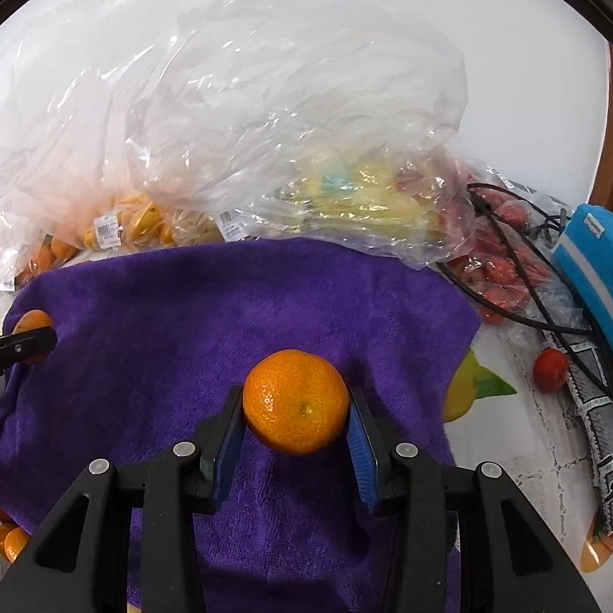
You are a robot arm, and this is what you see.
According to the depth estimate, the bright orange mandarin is 9.7 cm from the camera.
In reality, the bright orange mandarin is 4.0 cm wide.
